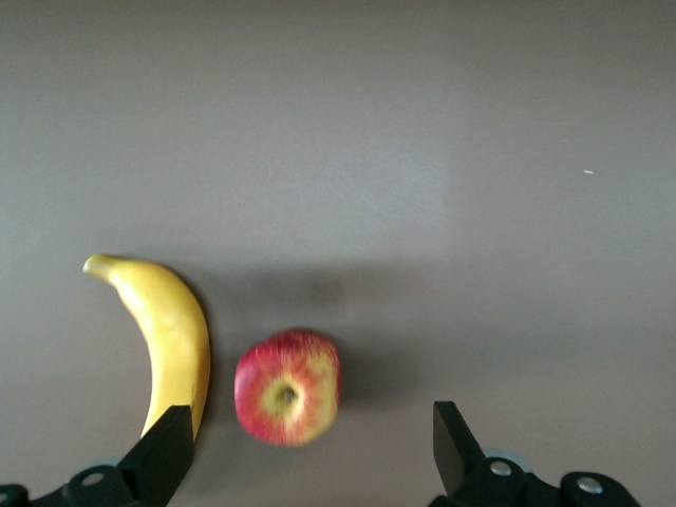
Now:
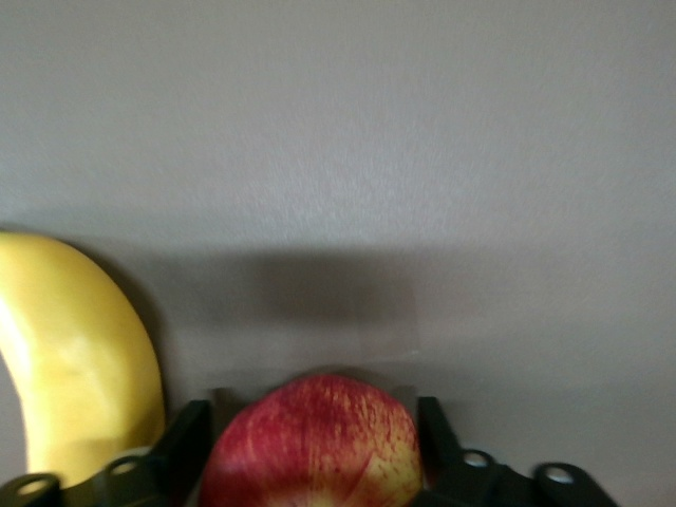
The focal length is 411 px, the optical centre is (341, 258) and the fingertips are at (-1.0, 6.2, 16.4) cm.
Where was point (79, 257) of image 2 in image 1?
[168, 272]
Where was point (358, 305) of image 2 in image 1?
[312, 295]
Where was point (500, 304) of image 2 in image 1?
[388, 293]
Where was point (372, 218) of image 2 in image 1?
[319, 248]
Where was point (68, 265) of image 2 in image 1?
[165, 277]
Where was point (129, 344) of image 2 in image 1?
[195, 316]
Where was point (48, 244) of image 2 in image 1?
[154, 266]
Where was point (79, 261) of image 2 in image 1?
[169, 274]
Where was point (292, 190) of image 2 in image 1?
[275, 234]
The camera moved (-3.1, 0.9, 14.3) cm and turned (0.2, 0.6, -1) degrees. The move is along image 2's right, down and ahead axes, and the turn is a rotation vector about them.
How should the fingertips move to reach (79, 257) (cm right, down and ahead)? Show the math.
Same point in image 1: (168, 272)
Lens distortion: small
Corrected for the turn = (168, 272) rotated by (-0.2, -0.6, 1) degrees = (163, 270)
Parallax in x = 163 - 79 = 84 px
Pixels from centre = 163 - 341 = -178 px
Depth = (focal length * move right - pixels from centre * move ahead) / parallax = (411 * (-3.1) - (-178) * 14.3) / 84 = (-1274.1 - (-2545.4)) / 84 = 1271.3 / 84 = 15.1 cm
Right of the camera = (x - centre x) * depth / focal length = (79 - 341) * 15.1 / 411 = -9.6 cm
Down from the camera = (y - centre y) * depth / focal length = (257 - 258) * 15.1 / 411 = 0.0 cm
From the fingertips = (right, down, depth) - fingertips = (-9.6, 0.0, 15.1) - (-1.0, 6.2, 16.4) = (-8.6, -6.2, -1.3) cm
Between the fingers? no
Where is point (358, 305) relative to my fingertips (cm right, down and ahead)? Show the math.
Same point in image 1: (312, 295)
Lens distortion: small
Corrected for the turn = (312, 295) rotated by (-0.2, -0.6, 1) degrees = (307, 296)
Parallax in x = 307 - 358 = -51 px
Pixels from centre = 307 - 341 = -34 px
Depth = (focal length * move right - pixels from centre * move ahead) / parallax = (411 * (-3.1) - (-34) * 14.3) / (-51) = (-1274.1 - (-486.2)) / (-51) = -787.9 / (-51) = 15.4 cm
Right of the camera = (x - centre x) * depth / focal length = (358 - 341) * 15.4 / 411 = 0.6 cm
Down from the camera = (y - centre y) * depth / focal length = (305 - 258) * 15.4 / 411 = 1.8 cm
From the fingertips = (right, down, depth) - fingertips = (0.6, 1.8, 15.4) - (-1.0, 6.2, 16.4) = (1.6, -4.4, -1.0) cm
Between the fingers? no
